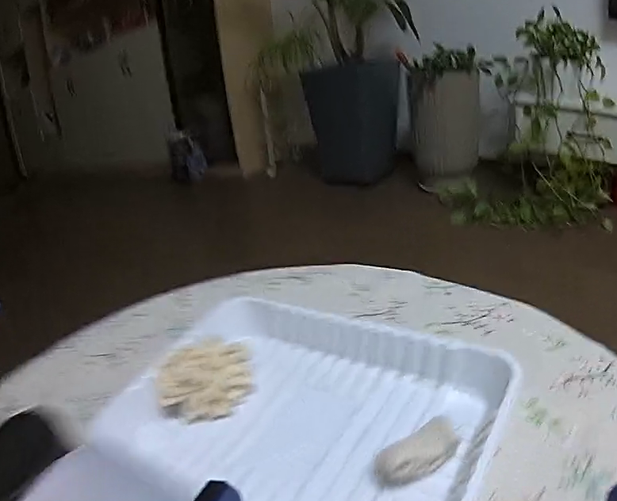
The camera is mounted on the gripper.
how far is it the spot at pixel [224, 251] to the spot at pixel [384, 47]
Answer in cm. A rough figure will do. 110cm
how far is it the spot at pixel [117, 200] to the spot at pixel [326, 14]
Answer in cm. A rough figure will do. 158cm
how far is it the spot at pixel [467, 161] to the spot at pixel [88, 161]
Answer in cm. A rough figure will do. 292cm
